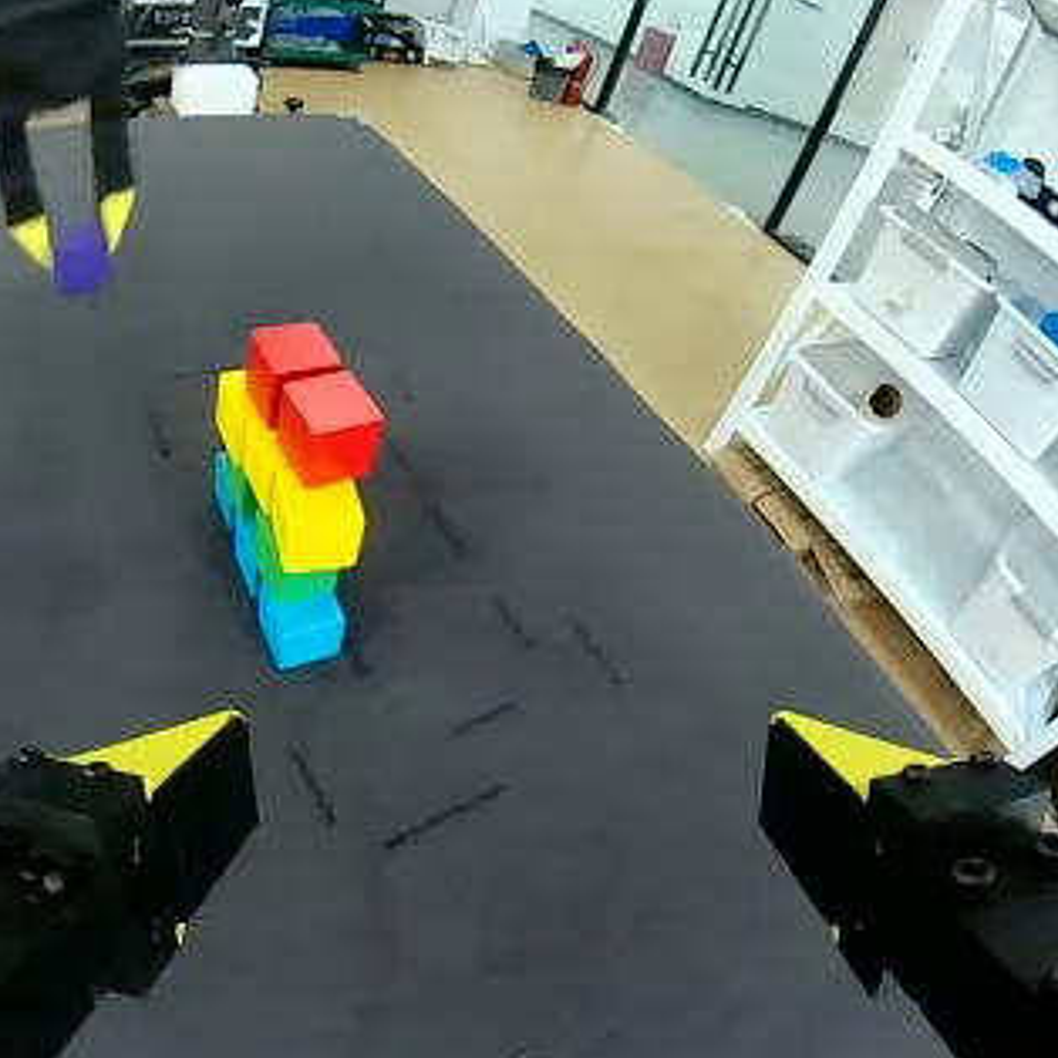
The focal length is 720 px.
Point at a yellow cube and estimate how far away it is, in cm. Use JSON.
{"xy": [315, 517], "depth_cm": 26.3}
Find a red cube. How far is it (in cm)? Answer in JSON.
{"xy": [328, 416], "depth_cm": 25.4}
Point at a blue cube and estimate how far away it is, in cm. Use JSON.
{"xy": [304, 631], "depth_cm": 29.0}
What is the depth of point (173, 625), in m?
0.294
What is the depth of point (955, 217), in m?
1.522
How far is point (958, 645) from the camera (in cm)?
135.5
